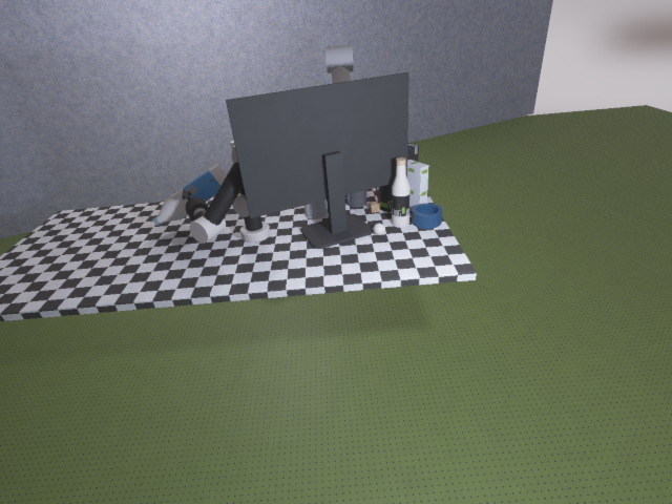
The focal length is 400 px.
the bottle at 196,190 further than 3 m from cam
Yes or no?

no

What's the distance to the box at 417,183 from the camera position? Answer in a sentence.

Its depth is about 1.40 m.

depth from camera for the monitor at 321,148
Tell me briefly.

Depth: 1.22 m.

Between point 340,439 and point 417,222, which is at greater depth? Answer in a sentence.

The more distant is point 340,439.

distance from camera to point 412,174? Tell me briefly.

1.41 m, roughly.

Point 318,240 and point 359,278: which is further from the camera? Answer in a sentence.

The farther one is point 318,240.

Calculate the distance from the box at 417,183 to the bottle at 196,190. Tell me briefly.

About 0.79 m, straight-line.

